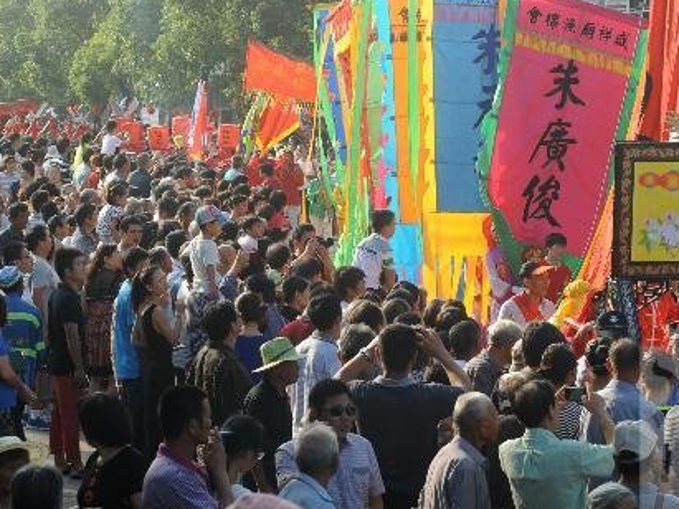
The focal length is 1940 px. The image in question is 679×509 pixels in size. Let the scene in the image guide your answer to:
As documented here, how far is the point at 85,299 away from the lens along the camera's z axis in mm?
13079

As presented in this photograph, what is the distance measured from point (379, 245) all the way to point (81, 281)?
236cm

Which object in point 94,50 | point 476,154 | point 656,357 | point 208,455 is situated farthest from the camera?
point 94,50

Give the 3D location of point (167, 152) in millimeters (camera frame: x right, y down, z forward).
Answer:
(-3112, -1843, 35395)

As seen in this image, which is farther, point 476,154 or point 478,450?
point 476,154

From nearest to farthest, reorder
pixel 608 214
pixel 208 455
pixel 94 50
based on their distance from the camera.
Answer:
pixel 208 455 → pixel 608 214 → pixel 94 50

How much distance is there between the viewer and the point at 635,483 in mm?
7091

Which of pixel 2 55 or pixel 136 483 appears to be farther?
pixel 2 55

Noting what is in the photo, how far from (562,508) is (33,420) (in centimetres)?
825

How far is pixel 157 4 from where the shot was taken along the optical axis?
2034 inches

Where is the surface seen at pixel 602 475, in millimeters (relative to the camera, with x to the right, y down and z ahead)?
(1002, 842, 7391)

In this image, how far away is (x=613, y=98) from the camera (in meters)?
13.2

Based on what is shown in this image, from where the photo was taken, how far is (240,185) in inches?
797

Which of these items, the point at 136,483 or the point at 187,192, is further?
the point at 187,192

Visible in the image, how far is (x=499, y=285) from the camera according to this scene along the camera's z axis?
44.3 ft

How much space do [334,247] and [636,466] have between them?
1292 cm

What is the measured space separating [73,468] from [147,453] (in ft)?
3.12

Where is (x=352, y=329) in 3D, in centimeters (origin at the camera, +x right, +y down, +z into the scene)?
(6, 36, 931)

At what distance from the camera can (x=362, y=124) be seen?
691 inches

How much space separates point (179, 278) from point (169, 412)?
7068 mm

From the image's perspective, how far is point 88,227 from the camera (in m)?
16.1

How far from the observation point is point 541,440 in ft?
24.7

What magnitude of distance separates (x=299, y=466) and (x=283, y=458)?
670 mm
